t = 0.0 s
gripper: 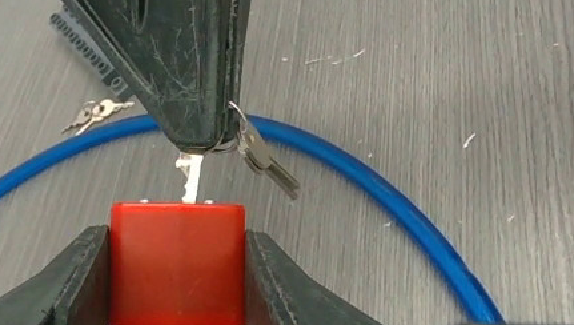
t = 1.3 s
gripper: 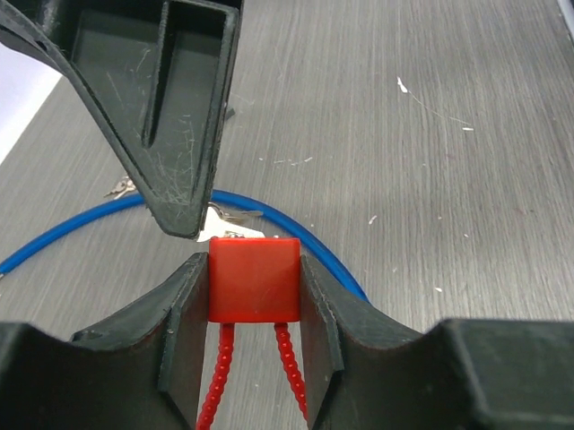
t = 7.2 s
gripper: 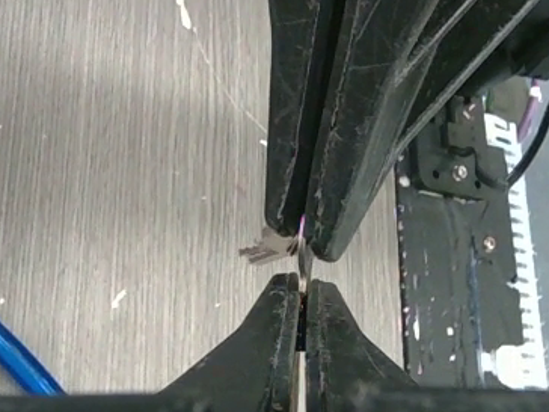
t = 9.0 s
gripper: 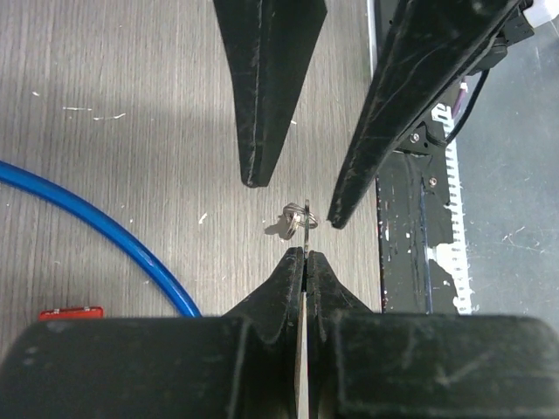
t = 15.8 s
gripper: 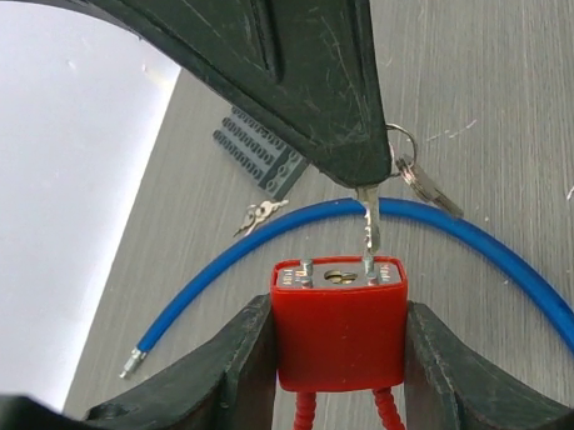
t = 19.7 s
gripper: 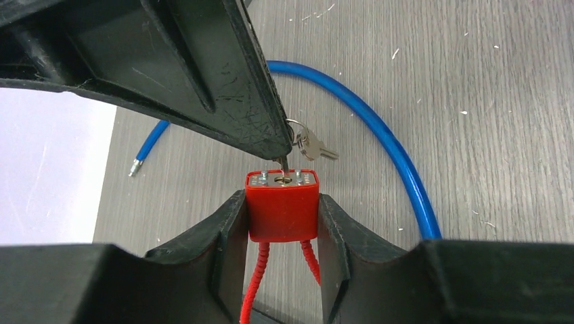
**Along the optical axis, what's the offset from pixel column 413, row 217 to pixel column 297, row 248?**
Behind pixel column 413, row 217, at a greater camera distance, sits pixel column 297, row 248, by 5.3cm.

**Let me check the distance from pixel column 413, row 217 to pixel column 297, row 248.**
The distance from pixel column 413, row 217 to pixel column 297, row 248 is 10.5cm.

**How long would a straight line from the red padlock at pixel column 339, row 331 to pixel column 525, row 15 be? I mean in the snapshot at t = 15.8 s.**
The actual distance between the red padlock at pixel column 339, row 331 and pixel column 525, row 15 is close to 33.0cm.

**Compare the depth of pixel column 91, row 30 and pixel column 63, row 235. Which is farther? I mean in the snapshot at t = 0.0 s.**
Of pixel column 91, row 30 and pixel column 63, row 235, the one with the larger depth is pixel column 63, row 235.

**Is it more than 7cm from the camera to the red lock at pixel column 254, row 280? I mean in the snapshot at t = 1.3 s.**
Yes

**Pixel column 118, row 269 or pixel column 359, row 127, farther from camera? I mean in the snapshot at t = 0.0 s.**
Of pixel column 118, row 269 and pixel column 359, row 127, the one farther from the camera is pixel column 359, row 127.

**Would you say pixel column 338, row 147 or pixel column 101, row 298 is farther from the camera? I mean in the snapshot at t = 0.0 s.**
As for pixel column 338, row 147 and pixel column 101, row 298, the farther away is pixel column 338, row 147.

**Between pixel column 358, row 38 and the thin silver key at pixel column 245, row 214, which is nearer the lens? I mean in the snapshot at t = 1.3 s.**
Looking at the thin silver key at pixel column 245, row 214 and pixel column 358, row 38, what sits nearer the lens is the thin silver key at pixel column 245, row 214.

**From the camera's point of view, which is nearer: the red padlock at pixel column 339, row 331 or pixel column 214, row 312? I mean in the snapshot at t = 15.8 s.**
Of the two, the red padlock at pixel column 339, row 331 and pixel column 214, row 312, the one nearest the camera is the red padlock at pixel column 339, row 331.

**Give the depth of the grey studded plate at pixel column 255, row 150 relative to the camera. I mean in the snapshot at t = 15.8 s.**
The range from the camera to the grey studded plate at pixel column 255, row 150 is 50.1cm.

